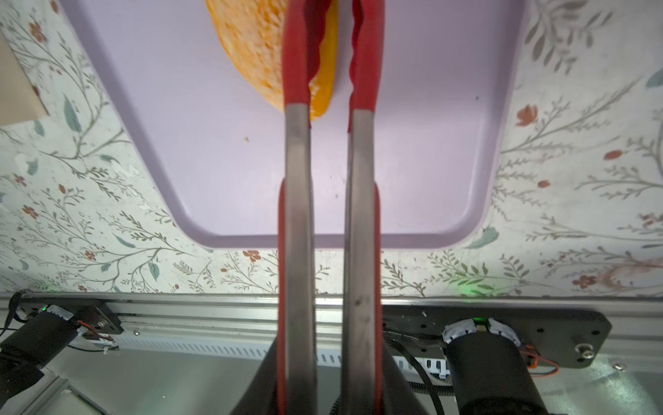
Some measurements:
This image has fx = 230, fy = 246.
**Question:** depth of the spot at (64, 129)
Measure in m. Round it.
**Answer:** 0.21m.

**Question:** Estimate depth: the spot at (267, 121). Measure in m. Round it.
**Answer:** 0.17m.

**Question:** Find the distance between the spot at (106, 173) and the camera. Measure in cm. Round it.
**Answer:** 23cm.

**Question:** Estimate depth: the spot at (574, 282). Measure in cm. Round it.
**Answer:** 19cm.

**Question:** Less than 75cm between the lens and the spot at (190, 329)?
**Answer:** Yes.

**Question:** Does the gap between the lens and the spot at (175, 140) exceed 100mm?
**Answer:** Yes.

